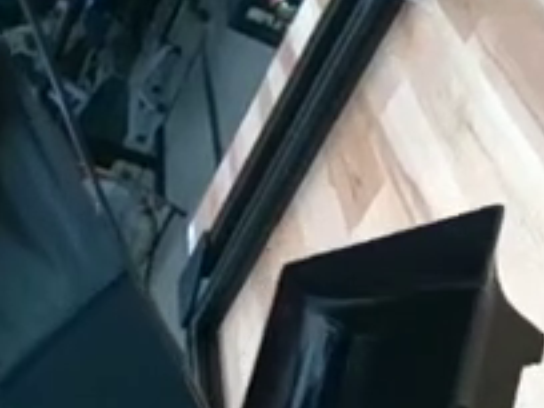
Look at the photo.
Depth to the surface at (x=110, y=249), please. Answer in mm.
155

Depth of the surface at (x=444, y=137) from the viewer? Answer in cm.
45.9

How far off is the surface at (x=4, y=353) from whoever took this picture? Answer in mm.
148

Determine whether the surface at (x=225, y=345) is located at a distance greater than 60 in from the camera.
no

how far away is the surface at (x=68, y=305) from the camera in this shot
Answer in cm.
15.2

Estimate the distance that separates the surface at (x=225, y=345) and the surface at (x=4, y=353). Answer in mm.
535

